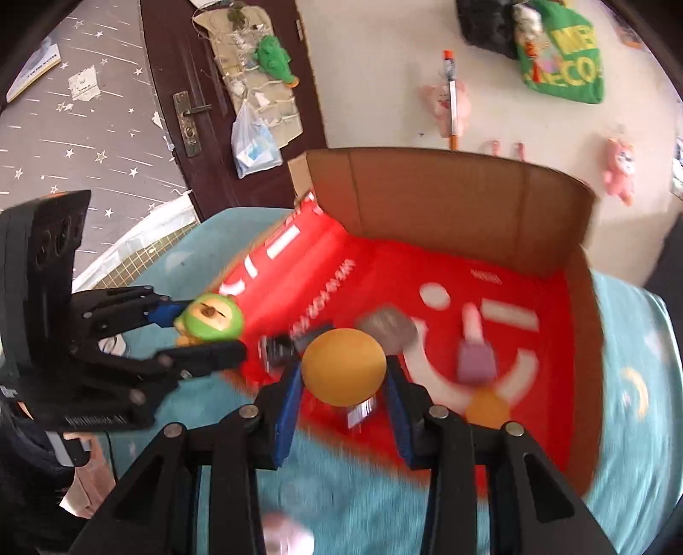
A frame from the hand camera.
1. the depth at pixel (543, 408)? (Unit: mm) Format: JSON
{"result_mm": 155}
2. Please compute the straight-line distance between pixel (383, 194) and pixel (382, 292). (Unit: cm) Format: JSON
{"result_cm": 12.6}
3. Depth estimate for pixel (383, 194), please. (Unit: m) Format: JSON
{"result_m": 0.309}
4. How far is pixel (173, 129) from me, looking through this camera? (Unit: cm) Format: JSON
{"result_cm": 61.3}
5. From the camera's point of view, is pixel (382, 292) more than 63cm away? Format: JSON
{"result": false}
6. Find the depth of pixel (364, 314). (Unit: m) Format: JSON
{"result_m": 0.269}
